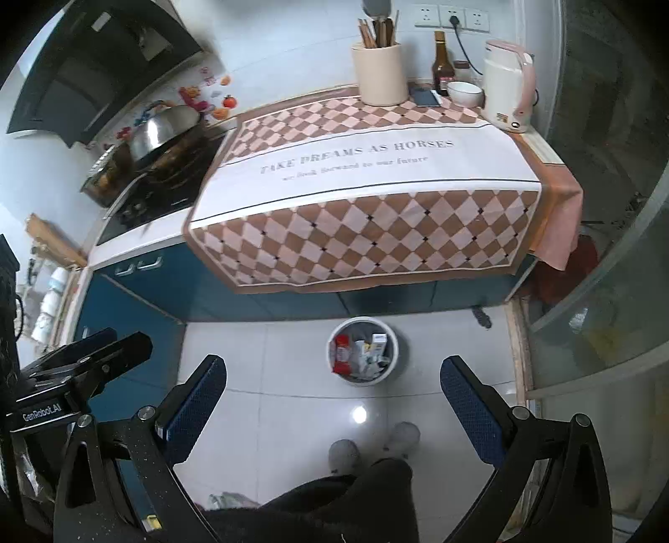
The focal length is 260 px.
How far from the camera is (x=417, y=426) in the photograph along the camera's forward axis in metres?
0.88

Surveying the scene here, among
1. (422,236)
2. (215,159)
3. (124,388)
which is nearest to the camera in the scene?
(422,236)

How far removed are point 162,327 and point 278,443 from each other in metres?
0.86

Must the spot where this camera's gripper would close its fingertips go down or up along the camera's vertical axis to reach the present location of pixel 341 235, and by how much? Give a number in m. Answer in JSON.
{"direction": "up", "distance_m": 0.139}

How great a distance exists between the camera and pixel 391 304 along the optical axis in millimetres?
979

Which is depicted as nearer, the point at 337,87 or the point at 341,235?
the point at 341,235

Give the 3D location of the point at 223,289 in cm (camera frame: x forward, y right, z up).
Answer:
(88.0, -39.9, -2.4)

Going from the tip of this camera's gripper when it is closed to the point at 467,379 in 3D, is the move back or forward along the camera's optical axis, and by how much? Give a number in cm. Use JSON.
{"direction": "back", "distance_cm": 4.0}

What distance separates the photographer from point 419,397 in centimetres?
93.7

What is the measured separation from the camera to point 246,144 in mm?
699

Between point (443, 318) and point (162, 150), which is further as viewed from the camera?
point (443, 318)

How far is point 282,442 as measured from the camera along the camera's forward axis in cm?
96.0

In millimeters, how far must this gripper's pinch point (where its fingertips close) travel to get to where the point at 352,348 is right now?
842

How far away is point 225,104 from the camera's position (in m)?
0.74

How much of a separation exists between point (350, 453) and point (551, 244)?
983mm

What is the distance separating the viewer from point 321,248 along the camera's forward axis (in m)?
0.59

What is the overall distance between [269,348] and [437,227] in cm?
96.6

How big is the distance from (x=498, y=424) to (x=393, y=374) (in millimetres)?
1020

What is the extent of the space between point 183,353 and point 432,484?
143.8cm

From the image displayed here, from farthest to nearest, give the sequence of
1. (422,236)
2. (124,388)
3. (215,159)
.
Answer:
1. (124,388)
2. (215,159)
3. (422,236)

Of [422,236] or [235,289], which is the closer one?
[422,236]

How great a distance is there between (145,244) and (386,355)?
90.1 cm

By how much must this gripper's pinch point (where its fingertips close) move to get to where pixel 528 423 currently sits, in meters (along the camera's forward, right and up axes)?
(-0.069, 0.067, -0.013)

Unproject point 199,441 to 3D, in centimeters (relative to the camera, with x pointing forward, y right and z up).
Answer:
(101.6, -69.8, -82.7)

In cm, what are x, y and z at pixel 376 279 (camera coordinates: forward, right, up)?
(68.7, 11.4, 0.9)

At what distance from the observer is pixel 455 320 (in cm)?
104.3

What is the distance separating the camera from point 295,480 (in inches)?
33.90
